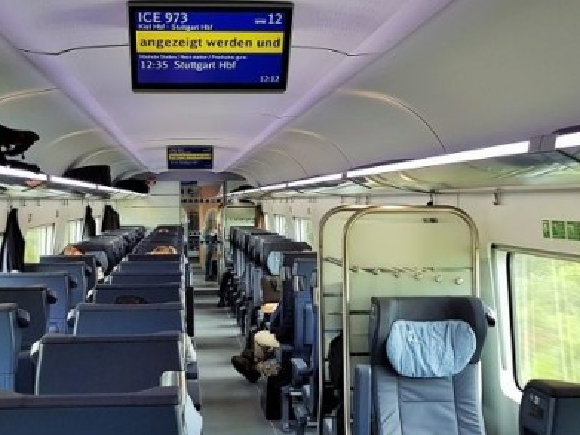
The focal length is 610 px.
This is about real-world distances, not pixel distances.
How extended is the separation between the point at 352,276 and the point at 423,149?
5.04ft

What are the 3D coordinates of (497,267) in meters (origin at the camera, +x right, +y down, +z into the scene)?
(2.11, 0.51, 6.39)

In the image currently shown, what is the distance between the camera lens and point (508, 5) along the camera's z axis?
2.80 metres

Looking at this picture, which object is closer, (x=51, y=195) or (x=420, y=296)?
(x=420, y=296)

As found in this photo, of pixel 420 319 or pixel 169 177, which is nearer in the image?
pixel 420 319

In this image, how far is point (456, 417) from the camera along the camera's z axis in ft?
15.8

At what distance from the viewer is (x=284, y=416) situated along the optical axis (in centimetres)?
816

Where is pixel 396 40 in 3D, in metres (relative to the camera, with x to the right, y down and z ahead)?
(0.62, -1.04, 3.61)

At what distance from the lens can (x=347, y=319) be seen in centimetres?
509

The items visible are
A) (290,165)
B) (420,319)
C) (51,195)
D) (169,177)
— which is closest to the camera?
(420,319)

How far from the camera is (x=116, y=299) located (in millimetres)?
6906

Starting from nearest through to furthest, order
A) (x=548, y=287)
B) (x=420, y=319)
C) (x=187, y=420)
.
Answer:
(x=187, y=420), (x=420, y=319), (x=548, y=287)

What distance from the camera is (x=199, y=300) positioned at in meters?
18.6

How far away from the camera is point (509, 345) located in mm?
6262

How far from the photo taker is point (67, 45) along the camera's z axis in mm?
3671

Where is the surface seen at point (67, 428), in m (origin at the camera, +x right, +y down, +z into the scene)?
(-0.91, 0.86, 2.48)

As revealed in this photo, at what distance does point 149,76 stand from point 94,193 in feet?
26.9

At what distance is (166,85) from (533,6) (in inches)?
79.0

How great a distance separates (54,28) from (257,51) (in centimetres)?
114

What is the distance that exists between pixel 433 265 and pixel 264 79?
2.72 meters

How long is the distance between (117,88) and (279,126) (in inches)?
122

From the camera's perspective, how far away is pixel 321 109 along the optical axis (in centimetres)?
615

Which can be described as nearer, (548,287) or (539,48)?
(539,48)
